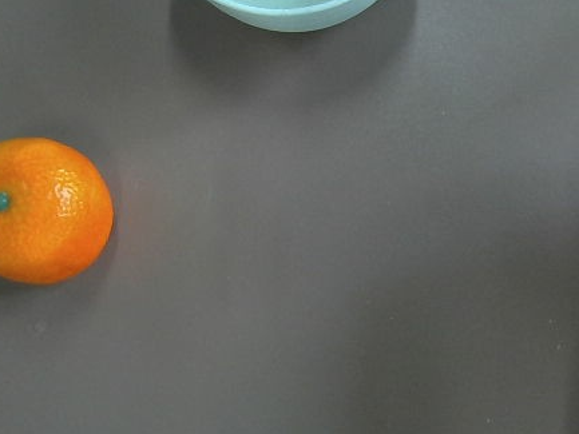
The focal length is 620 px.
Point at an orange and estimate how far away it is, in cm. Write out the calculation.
Position in the image: (28, 203)
Endpoints: (8, 278), (54, 140)
Size in pixels = √((54 − 8)² + (278 − 140)²) = 145 px
Physical size ≈ 6.8 cm
Depth = focal length × physical size ÷ size in pixels = 620 × 6.8 ÷ 145 = 29.1 cm
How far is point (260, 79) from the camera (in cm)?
33.6
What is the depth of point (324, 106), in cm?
33.1
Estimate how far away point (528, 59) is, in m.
0.326
